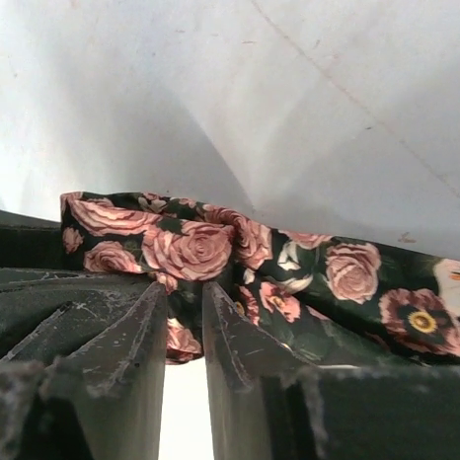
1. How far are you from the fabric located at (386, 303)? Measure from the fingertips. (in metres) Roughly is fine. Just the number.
0.06
